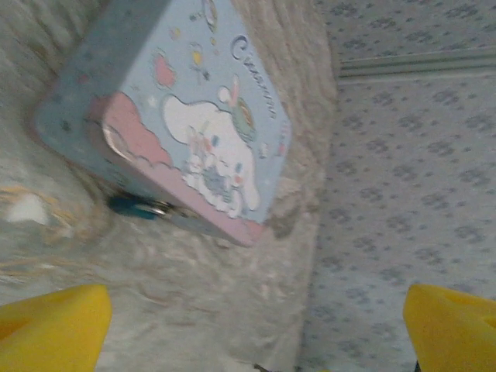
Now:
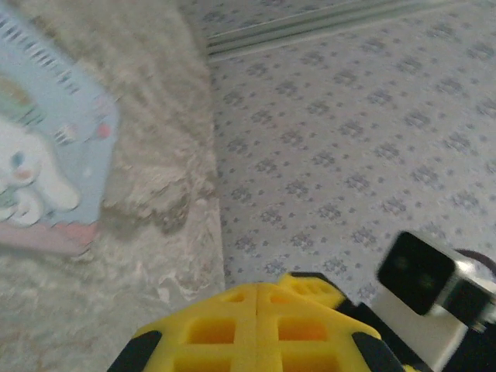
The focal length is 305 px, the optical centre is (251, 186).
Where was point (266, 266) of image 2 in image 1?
[348, 291]
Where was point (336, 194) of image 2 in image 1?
[441, 239]
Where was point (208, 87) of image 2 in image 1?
[332, 109]
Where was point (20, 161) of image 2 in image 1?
[240, 169]
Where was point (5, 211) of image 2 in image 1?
[225, 205]
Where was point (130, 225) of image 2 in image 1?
hidden
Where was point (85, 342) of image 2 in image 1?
[212, 312]
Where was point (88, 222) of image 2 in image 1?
[259, 222]
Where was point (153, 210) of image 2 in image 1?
[274, 215]
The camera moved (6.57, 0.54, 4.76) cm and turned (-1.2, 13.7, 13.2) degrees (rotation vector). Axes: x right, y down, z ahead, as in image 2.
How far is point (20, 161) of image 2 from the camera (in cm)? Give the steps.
Match in image 1: (240, 169)
Lens distortion: small
With the camera's turn undone = (240, 169) rotated by (1.2, -13.7, -13.2) degrees = (161, 174)
Shift in x = 161 − 20 = 141 px
Pixels from centre = 161 − 251 = -90 px
Depth = (focal length × move right − pixels from centre × move ahead) ÷ shift = (305 × 6.57 − (-90) × 4.76) ÷ 141 = (2003.85 − (-428.4)) ÷ 141 = 2432.25 ÷ 141 = 17.2 cm
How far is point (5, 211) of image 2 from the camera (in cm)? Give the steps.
Match in image 1: (225, 205)
Lens distortion: small
With the camera's turn undone = (225, 205) rotated by (1.2, -13.7, -13.2) degrees = (154, 214)
Shift in x = 154 − 5 = 149 px
Pixels from centre = 154 − 251 = -97 px
Depth = (focal length × move right − pixels from centre × move ahead) ÷ shift = (305 × 6.57 − (-97) × 4.76) ÷ 149 = (2003.85 − (-461.72)) ÷ 149 = 2465.57 ÷ 149 = 16.5 cm
